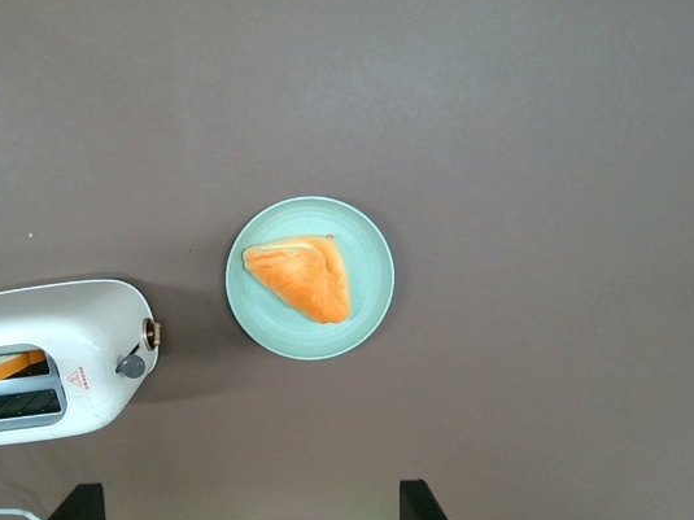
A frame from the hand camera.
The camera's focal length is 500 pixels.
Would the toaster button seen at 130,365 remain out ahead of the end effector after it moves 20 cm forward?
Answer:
yep
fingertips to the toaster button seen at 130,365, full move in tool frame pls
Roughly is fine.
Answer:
15 cm left, 5 cm down, 34 cm forward
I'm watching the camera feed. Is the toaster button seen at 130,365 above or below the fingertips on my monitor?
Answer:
above
